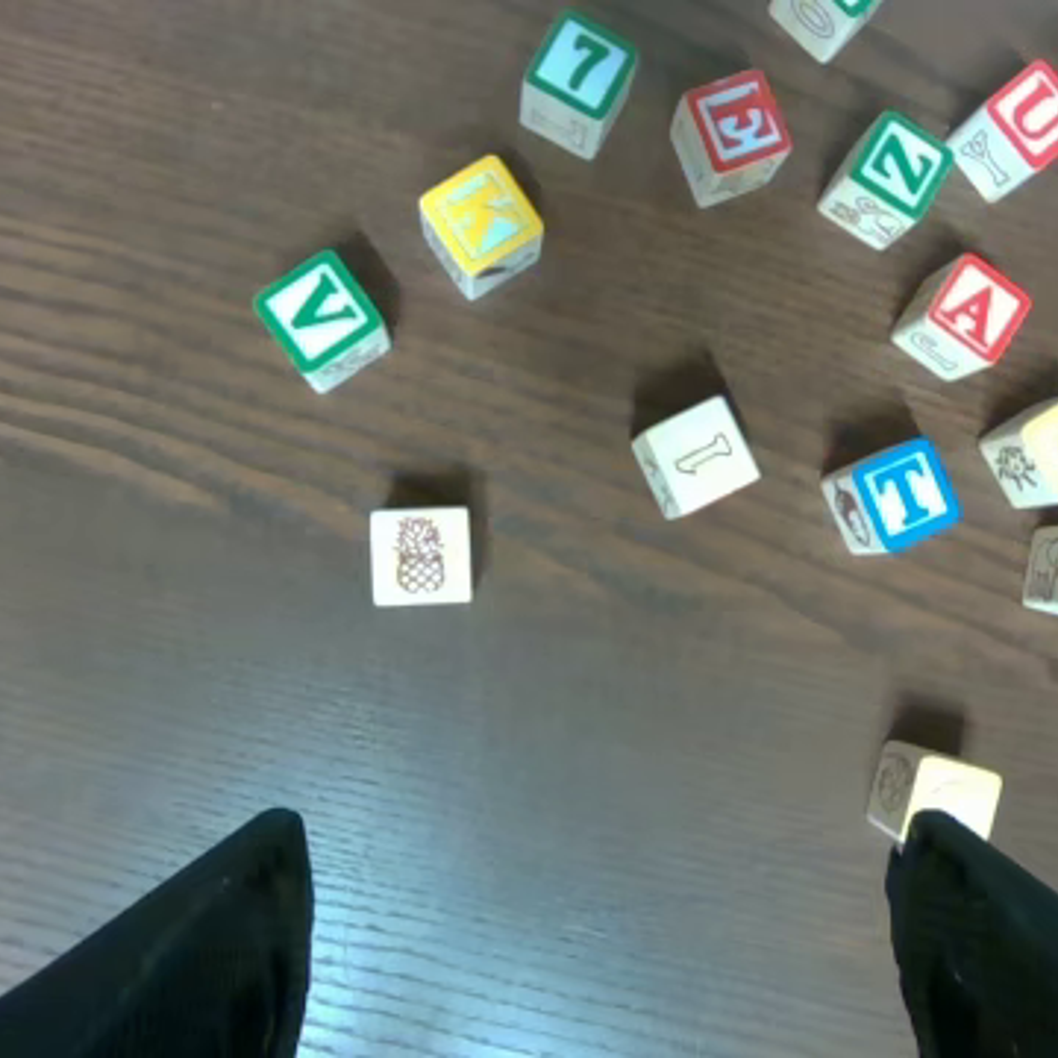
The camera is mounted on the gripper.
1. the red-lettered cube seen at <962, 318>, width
3.5 centimeters.
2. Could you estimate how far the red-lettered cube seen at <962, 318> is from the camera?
32.4 centimeters.
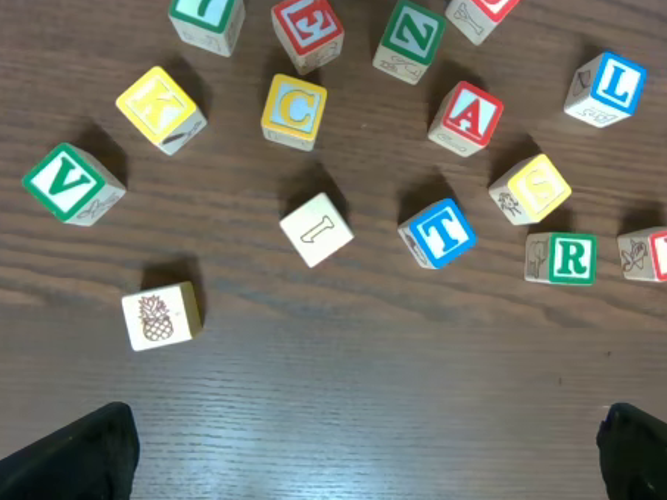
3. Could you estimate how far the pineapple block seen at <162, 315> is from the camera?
24.8 centimeters.
